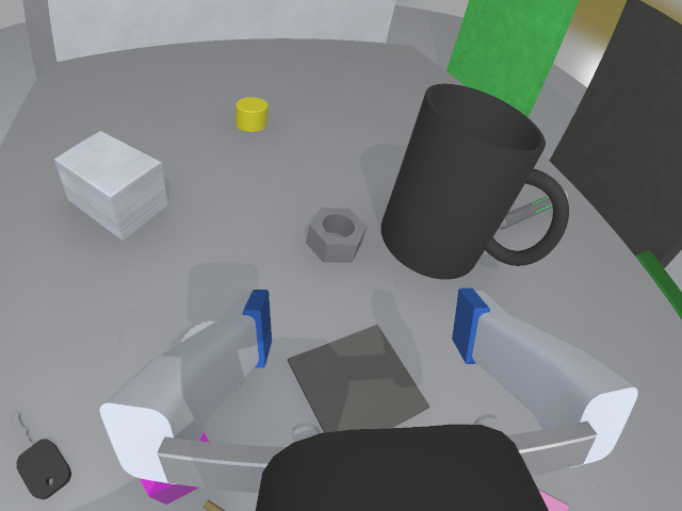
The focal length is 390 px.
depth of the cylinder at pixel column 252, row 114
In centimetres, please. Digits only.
31.4
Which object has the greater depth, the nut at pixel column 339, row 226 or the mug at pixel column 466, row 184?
nut
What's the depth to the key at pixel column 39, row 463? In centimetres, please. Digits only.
12.5
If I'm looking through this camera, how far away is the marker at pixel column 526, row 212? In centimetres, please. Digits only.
30.9
